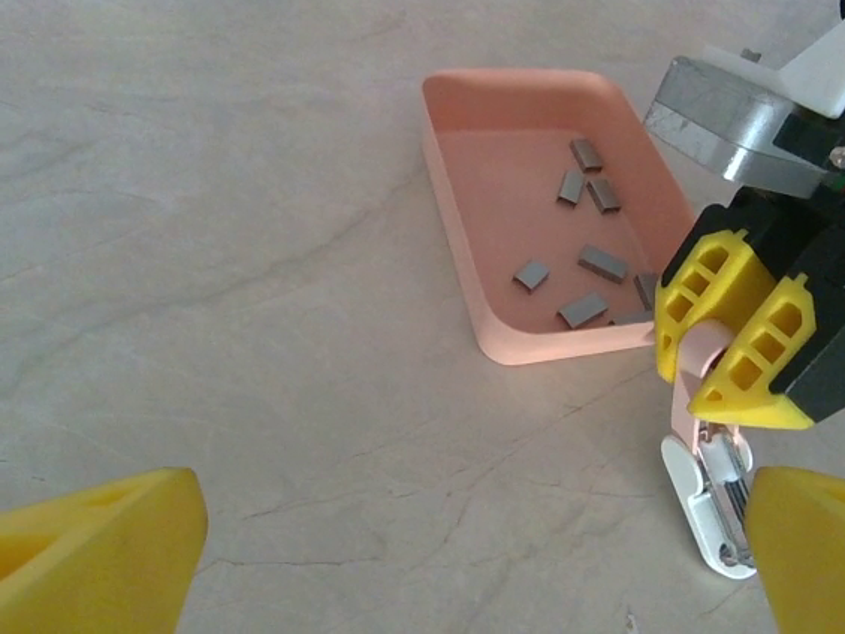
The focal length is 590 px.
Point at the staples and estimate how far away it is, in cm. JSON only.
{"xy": [601, 265], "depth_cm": 33.0}
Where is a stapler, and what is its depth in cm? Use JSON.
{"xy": [714, 488], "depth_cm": 24.2}
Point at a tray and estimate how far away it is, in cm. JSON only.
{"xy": [450, 202], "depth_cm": 29.8}
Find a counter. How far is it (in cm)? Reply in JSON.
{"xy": [226, 216], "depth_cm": 30.7}
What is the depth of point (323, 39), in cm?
40.8
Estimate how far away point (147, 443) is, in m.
0.24
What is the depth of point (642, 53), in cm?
48.4
